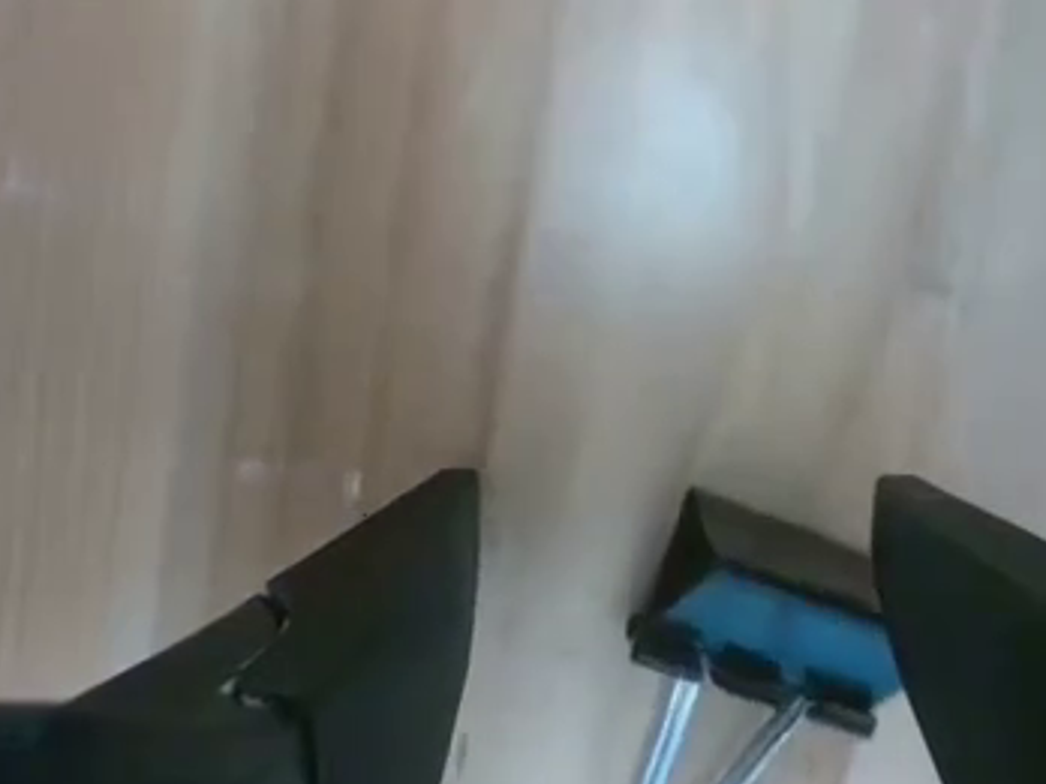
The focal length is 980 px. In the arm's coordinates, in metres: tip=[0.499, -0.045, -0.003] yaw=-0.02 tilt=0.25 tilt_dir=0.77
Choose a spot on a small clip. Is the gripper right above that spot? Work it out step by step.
Small clip: pixel (767, 647)
Where the gripper would land: (679, 508)
Offset right in the image ≈ 0.008 m
Offset up in the image ≈ -0.015 m
Image right, in the arm's axes = (cos(yaw), sin(yaw)) = (cos(-0.02), sin(-0.02)) = (1.000, -0.020)
Image up, in the arm's axes = (-sin(yaw), cos(yaw)) = (0.020, 1.000)
Move = offset right × image right + offset up × image up = 0.008 × (1.000, -0.020) + (-0.015) × (0.020, 1.000) = (0.008, -0.015) m
New position = tip + move = (0.499, -0.045) + (0.008, -0.015) = (0.507, -0.060) m
Distance to move = √(0.008² + (-0.015)²) = 0.017 m
Lined up (within 0.02 m)? 0.017 < 0.02, so yes
